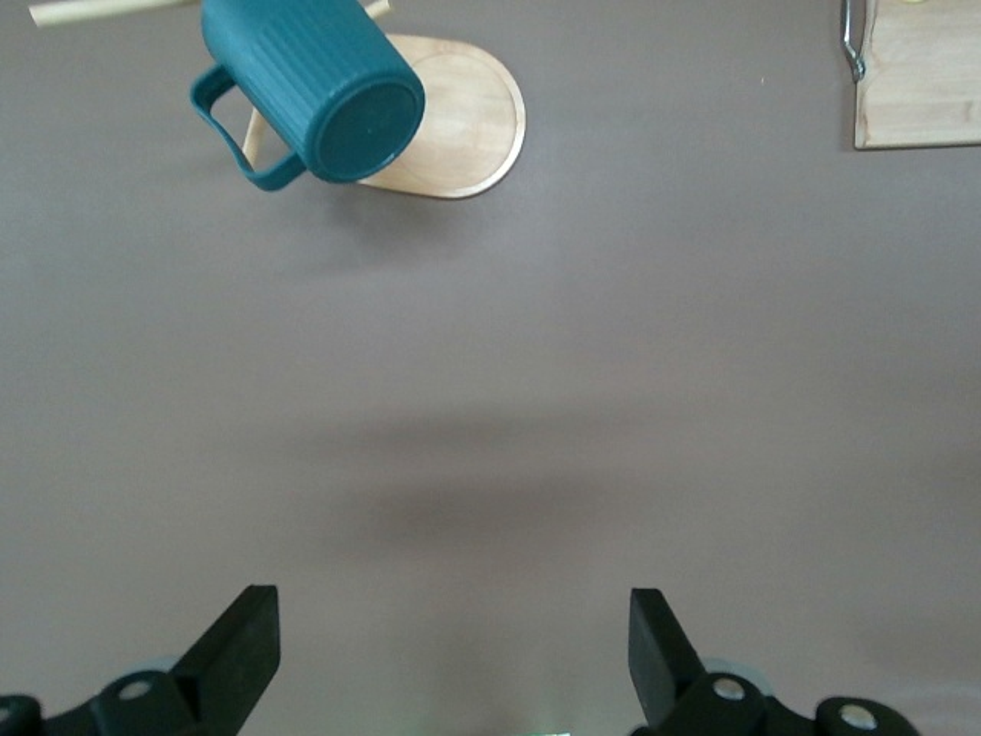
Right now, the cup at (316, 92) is 251 millimetres from the gripper tips.
